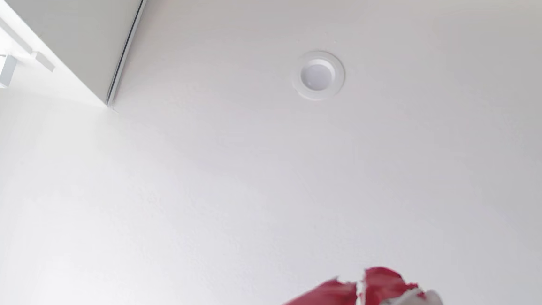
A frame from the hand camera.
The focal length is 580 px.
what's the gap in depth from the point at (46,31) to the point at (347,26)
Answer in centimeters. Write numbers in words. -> twenty-four centimetres
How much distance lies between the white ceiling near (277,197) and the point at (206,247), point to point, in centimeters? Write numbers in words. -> fifteen centimetres
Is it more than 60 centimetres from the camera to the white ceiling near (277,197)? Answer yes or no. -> yes
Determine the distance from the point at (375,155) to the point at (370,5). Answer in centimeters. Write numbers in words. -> thirty centimetres
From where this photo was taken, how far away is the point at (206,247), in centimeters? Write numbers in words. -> ninety-eight centimetres
